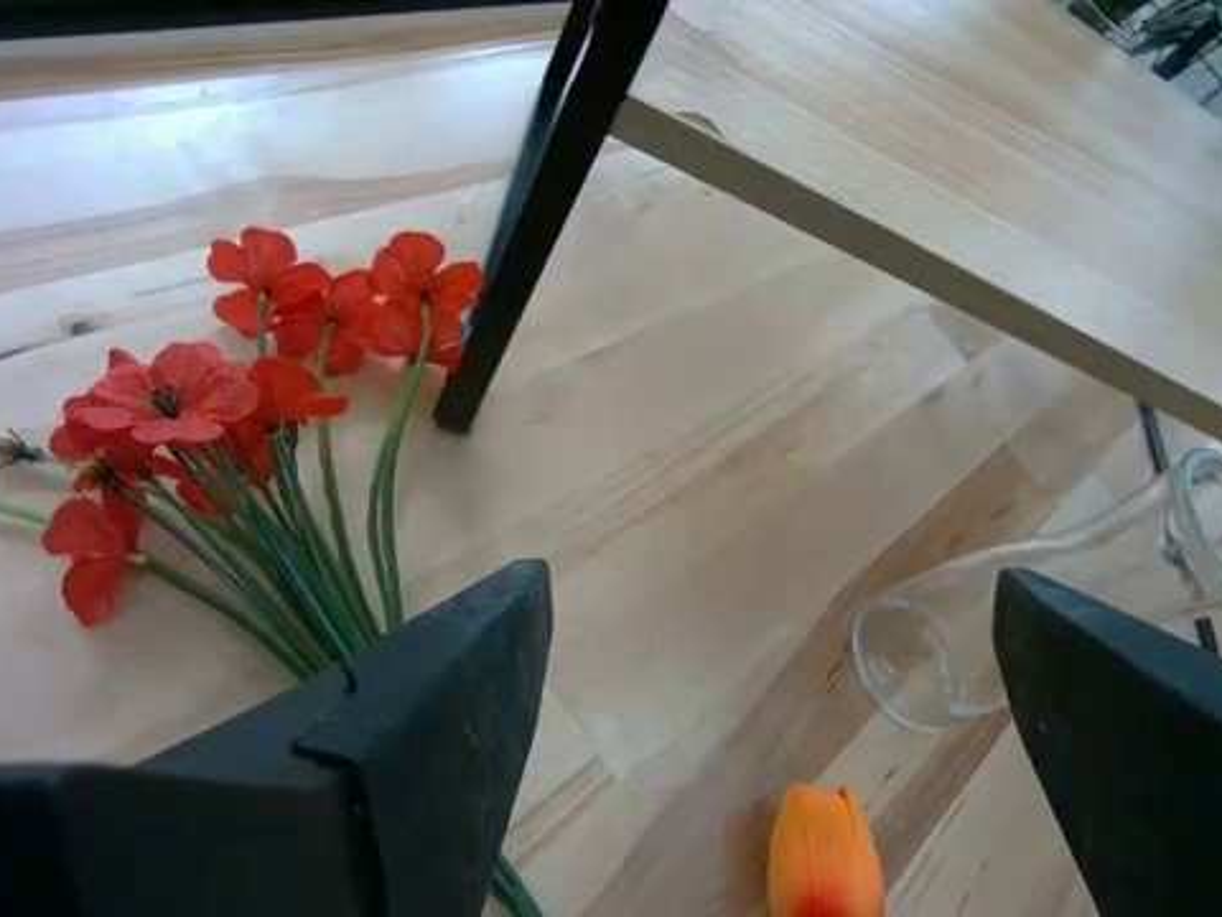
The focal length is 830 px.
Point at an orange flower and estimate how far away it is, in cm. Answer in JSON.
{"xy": [260, 266], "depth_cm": 26.0}
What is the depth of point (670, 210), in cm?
39.3
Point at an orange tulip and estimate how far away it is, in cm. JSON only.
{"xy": [821, 826], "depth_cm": 25.4}
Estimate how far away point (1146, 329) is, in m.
0.243
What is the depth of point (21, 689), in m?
0.203
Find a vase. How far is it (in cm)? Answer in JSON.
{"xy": [1182, 556], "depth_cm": 23.9}
